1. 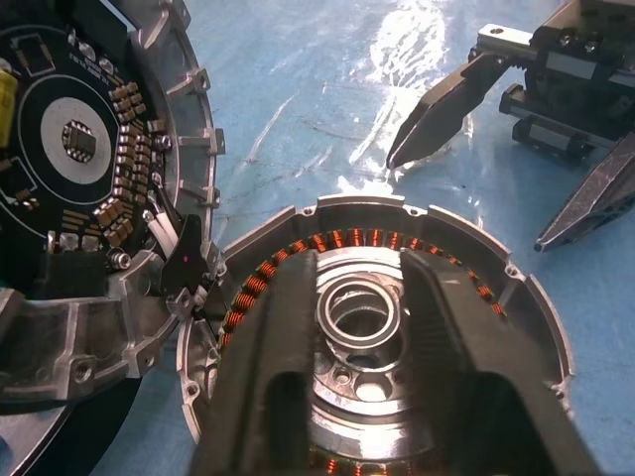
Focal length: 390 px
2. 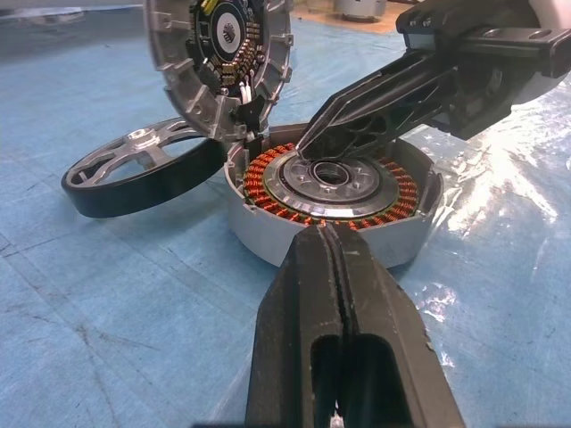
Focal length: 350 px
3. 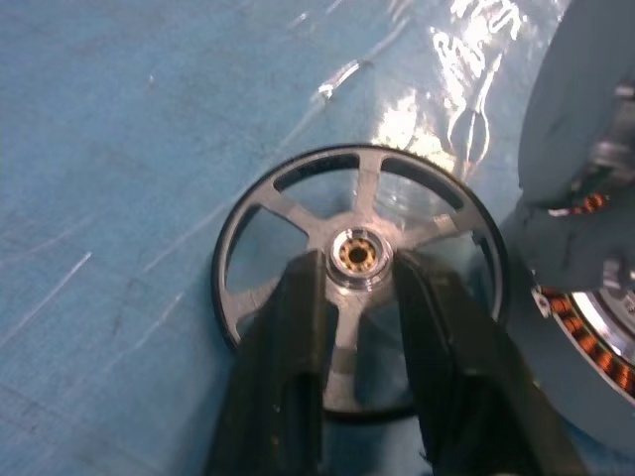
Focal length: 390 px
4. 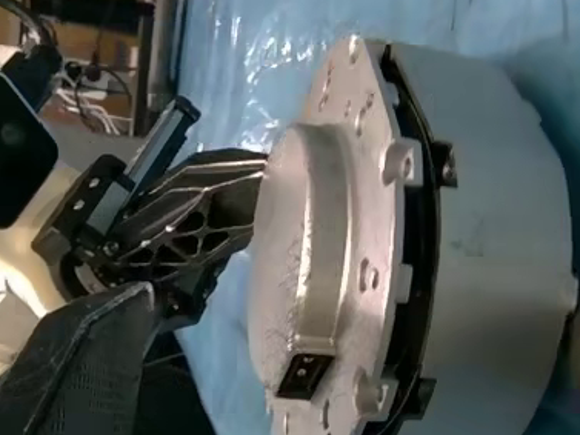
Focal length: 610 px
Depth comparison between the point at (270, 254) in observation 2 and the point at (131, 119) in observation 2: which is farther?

The point at (131, 119) in observation 2

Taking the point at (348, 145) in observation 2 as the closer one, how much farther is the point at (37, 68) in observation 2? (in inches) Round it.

8 inches

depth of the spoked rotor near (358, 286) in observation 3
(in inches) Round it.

4 inches

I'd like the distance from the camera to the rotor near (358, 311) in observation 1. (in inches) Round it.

4 inches

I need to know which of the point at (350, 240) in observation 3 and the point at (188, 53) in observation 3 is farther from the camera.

The point at (188, 53) in observation 3

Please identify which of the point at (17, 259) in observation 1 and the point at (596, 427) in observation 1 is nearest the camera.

The point at (17, 259) in observation 1

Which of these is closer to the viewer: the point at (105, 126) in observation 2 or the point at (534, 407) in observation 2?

The point at (534, 407) in observation 2

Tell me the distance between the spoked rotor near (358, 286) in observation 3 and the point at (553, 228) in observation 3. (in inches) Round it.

2 inches

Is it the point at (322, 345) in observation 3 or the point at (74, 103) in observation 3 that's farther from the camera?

The point at (74, 103) in observation 3

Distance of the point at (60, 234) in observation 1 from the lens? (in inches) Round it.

3 inches

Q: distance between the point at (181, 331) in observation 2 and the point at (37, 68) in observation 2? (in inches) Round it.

15 inches

